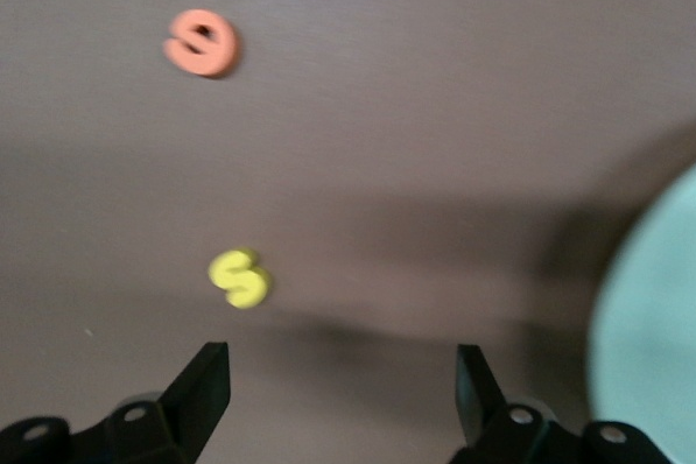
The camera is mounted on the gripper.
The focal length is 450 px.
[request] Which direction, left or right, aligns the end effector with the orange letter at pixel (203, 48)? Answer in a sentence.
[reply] To reach the orange letter at pixel (203, 48), the hand has to go left.
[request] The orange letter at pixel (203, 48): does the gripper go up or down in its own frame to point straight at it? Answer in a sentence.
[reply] For pointing at the orange letter at pixel (203, 48), the required vertical shift in the gripper's frame is up.
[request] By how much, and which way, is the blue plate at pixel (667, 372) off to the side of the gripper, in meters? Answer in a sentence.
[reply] I need to move sideways to line up with the blue plate at pixel (667, 372), and the move is 0.137 meters to the right.
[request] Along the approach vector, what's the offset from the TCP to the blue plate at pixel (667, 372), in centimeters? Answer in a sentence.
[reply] Along the tool axis, the blue plate at pixel (667, 372) sits beyond the tool tip by 2.6 centimeters.
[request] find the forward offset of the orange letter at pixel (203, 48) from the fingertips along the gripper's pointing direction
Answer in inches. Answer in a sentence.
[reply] Along the tool axis, the orange letter at pixel (203, 48) sits beyond the tool tip by 1.3 inches.
